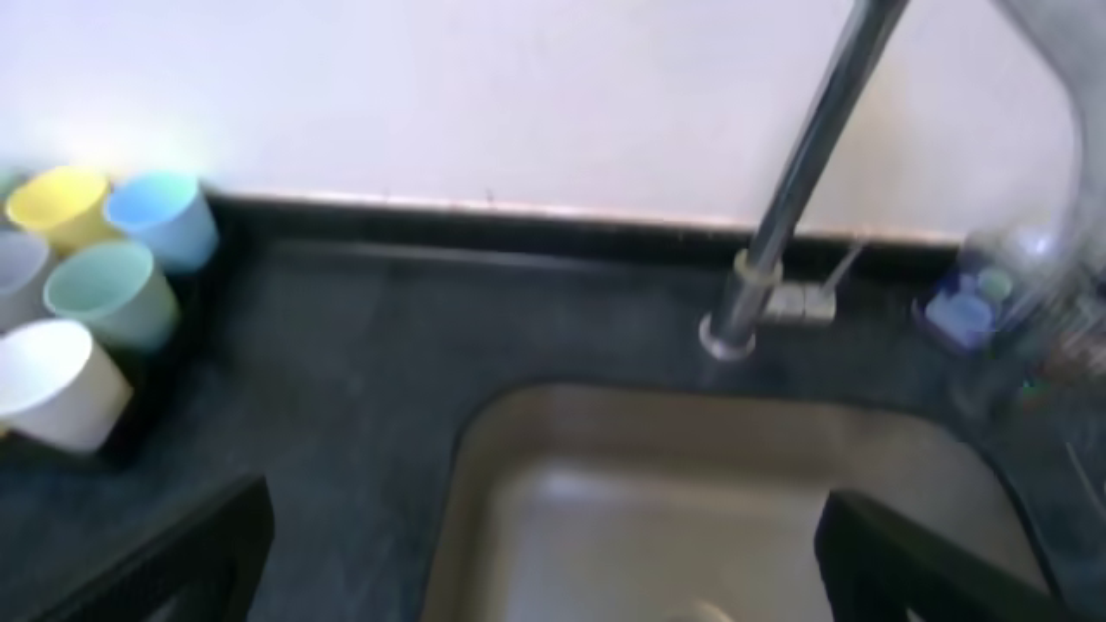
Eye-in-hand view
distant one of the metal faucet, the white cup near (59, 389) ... metal faucet
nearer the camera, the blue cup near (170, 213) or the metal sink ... metal sink
